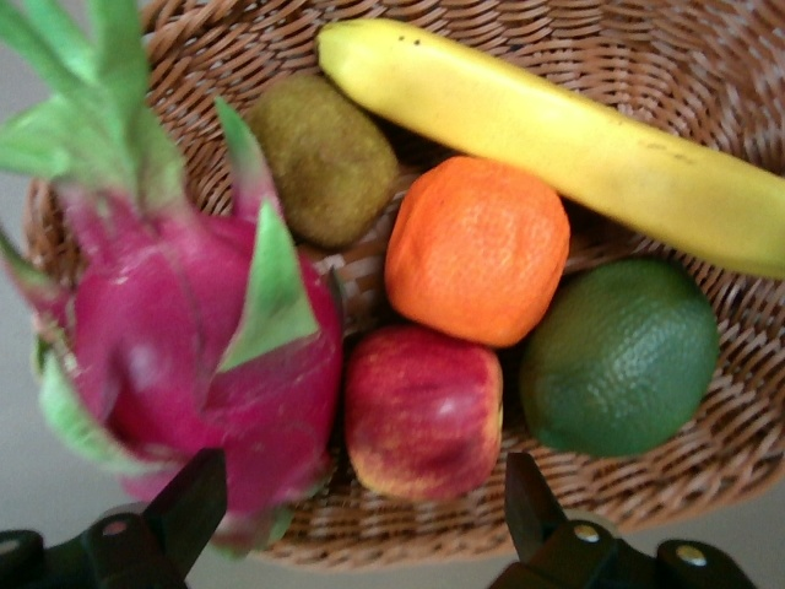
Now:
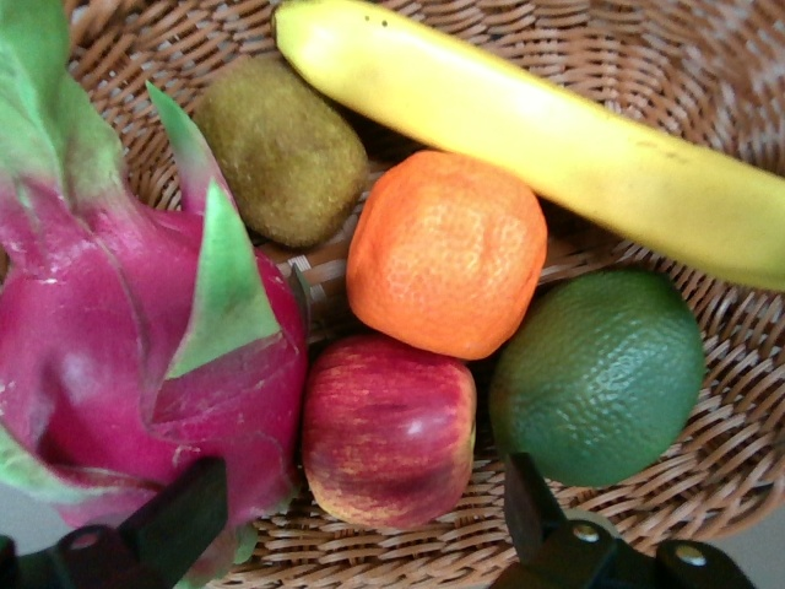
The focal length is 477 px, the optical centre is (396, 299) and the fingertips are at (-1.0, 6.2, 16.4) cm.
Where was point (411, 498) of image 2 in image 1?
[446, 470]
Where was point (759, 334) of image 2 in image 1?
[767, 316]
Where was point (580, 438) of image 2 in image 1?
[610, 412]
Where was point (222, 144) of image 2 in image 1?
[269, 154]
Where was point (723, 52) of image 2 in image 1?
[727, 56]
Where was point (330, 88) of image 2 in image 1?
[368, 102]
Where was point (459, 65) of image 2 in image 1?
[484, 79]
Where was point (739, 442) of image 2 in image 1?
[750, 416]
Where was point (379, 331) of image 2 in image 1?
[416, 321]
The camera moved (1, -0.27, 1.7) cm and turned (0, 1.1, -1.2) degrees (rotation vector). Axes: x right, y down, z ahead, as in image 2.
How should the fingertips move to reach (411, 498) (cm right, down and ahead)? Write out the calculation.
Match in image 1: (446, 470)
Lens distortion: small
Corrected for the turn = (446, 470) rotated by (0, -1.1, 1.2) degrees = (433, 471)
Parallax in y = 471 − 498 = -27 px
Pixels from centre = 471 − 299 = 172 px
Depth = (focal length × move down − pixels from centre × move ahead) ÷ parallax = (477 × (-0.27) − 172 × 1.7) ÷ (-27) = (-128.79 − 292.4) ÷ (-27) = -421.19 ÷ (-27) = 15.6 cm
Right of the camera = (x − centre x) × depth ÷ focal length = (411 − 396) × 15.6 ÷ 477 = 0.5 cm
Down from the camera = (y − centre y) × depth ÷ focal length = (498 − 299) × 15.6 ÷ 477 = 6.5 cm
From the fingertips = (right, down, depth) − fingertips = (0.5, 6.5, 15.6) − (-1.0, 6.2, 16.4) = (1.5, 0.3, -0.8) cm
Would closing now pinch that exact spot? yes
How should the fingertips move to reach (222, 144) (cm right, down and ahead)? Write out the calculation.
Match in image 1: (269, 154)
Lens distortion: small
Corrected for the turn = (269, 154) rotated by (0, -1.1, 1.2) degrees = (262, 150)
Parallax in x = 262 − 222 = 40 px
Pixels from centre = 262 − 396 = -134 px
Depth = (focal length × move right − pixels from centre × move ahead) ÷ parallax = (477 × 1 − (-134) × 1.7) ÷ 40 = (477 − (-227.8)) ÷ 40 = 704.8 ÷ 40 = 17.6 cm
Right of the camera = (x − centre x) × depth ÷ focal length = (222 − 396) × 17.6 ÷ 477 = -6.4 cm
Down from the camera = (y − centre y) × depth ÷ focal length = (144 − 299) × 17.6 ÷ 477 = -5.7 cm
From the fingertips = (right, down, depth) − fingertips = (-6.4, -5.7, 17.6) − (-1.0, 6.2, 16.4) = (-5.4, -11.9, 1.2) cm
Would closing now pinch that exact spot? no
